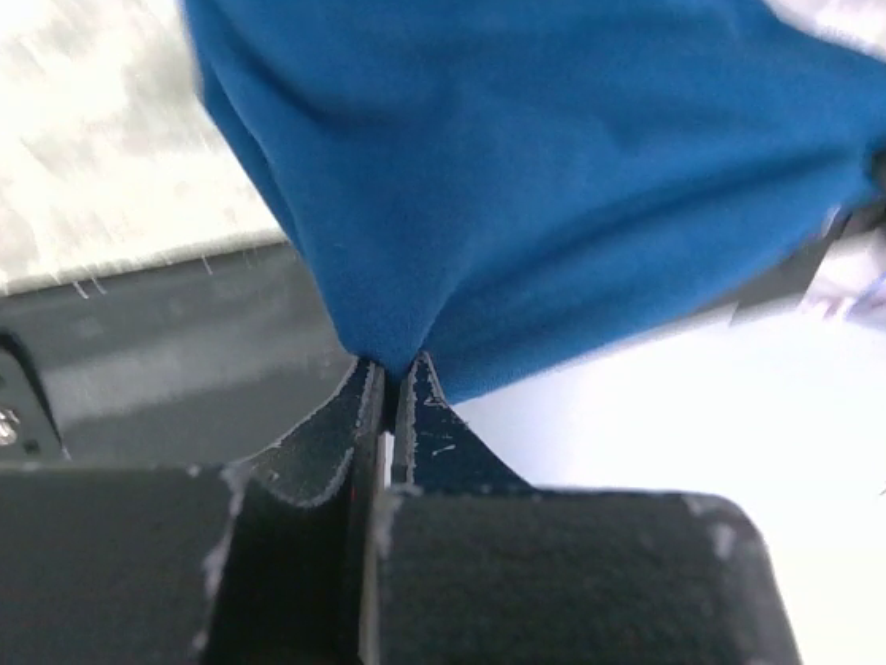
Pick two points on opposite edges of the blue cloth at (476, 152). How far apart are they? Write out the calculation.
Actual size: about 22.2 cm
Edges: (234, 152), (874, 152)
Apparent size = 874 - 234 = 640 px
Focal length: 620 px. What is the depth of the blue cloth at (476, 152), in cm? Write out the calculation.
Distance from the camera = focal length * actual size / apparent size = 620 * 22.2 / 640 = 21.5 cm
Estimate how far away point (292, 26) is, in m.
0.194
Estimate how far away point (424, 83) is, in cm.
20.6
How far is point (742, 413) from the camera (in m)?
0.509
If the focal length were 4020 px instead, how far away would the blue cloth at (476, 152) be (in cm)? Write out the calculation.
Distance from the camera = focal length * actual size / apparent size = 4020 * 22.2 / 640 = 139.4 cm
